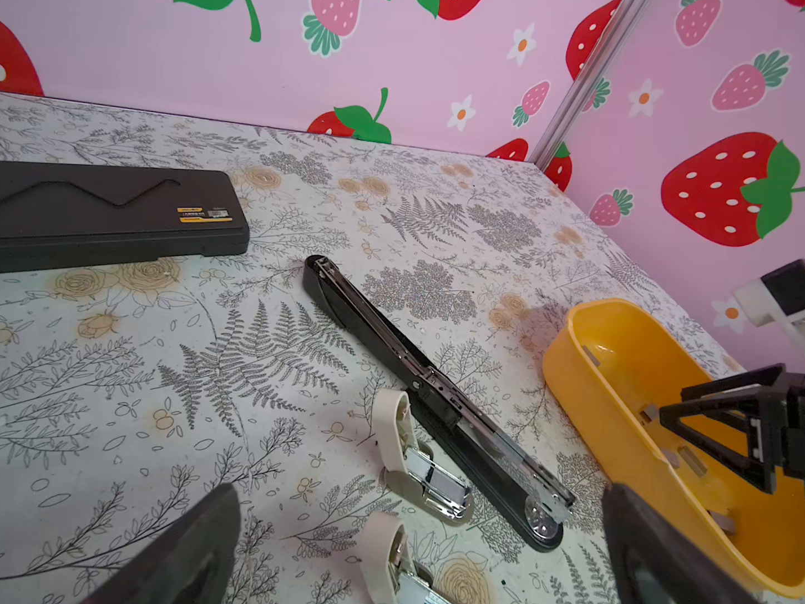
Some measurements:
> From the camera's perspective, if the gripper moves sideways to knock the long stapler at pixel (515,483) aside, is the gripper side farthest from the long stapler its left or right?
left
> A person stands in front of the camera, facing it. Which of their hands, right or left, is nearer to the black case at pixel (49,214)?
right
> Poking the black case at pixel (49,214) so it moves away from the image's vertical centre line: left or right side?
right
